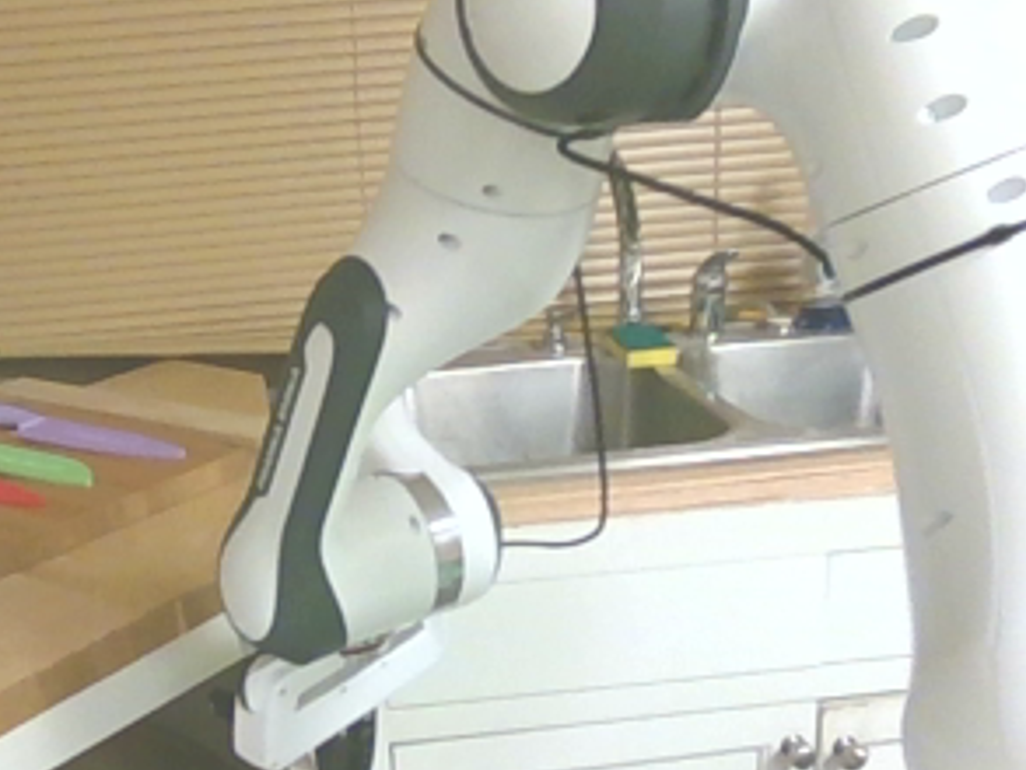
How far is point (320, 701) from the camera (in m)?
0.97
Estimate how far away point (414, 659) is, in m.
1.04
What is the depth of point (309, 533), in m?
0.77
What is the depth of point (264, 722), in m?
0.93
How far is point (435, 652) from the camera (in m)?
1.06
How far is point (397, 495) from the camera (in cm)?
83.7
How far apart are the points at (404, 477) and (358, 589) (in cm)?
9.1
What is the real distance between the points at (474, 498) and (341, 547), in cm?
11.3
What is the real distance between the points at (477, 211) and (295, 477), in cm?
17.9
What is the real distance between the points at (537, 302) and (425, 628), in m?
0.37
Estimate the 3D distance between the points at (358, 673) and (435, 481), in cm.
19.9
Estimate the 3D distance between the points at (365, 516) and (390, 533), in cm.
1.8
